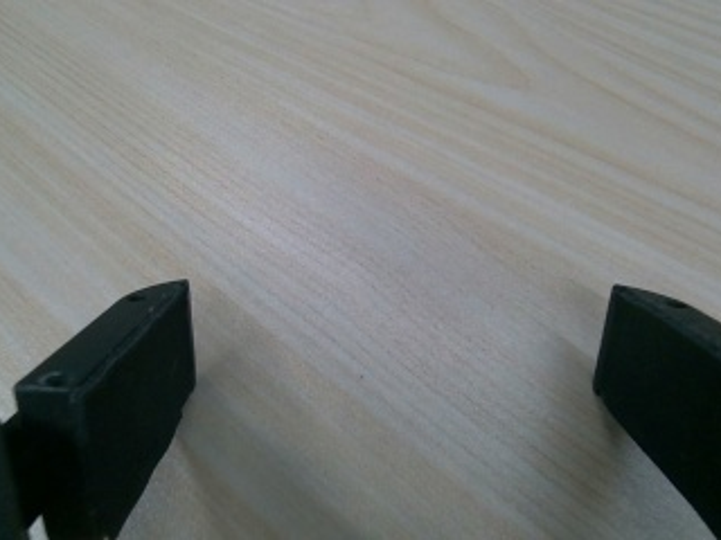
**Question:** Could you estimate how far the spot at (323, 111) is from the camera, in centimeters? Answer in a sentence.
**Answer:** Seen from the camera, the spot at (323, 111) lies at a depth of 13.9 cm.

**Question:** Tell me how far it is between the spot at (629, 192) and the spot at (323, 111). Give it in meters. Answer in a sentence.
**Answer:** The actual distance between the spot at (629, 192) and the spot at (323, 111) is close to 0.084 m.

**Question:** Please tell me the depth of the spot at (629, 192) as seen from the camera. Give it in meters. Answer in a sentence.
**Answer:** The spot at (629, 192) lies at roughly 0.127 m from the camera.

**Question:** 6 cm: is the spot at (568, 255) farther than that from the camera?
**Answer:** yes

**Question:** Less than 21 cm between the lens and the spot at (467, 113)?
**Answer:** yes

